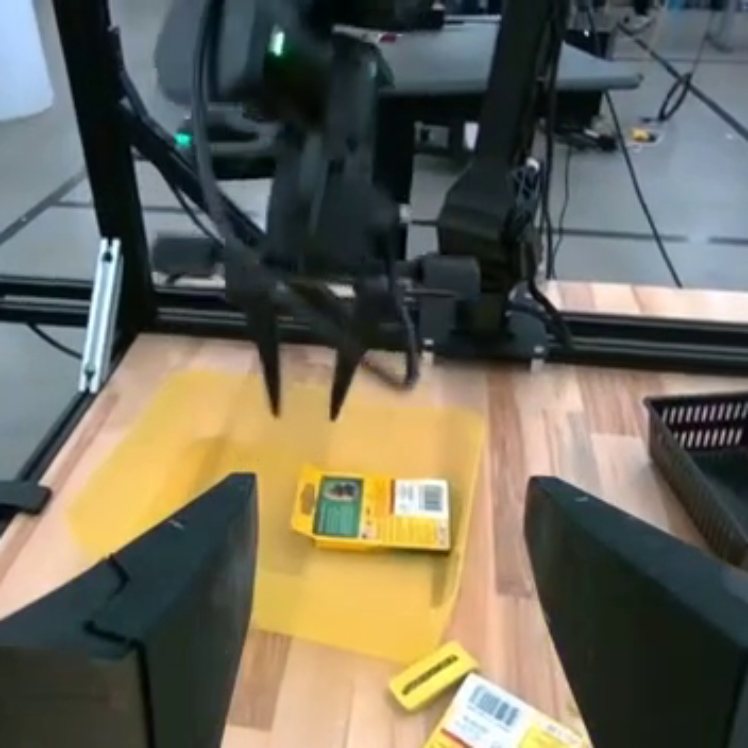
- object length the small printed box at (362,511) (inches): 4.4
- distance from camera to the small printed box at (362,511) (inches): 20.4
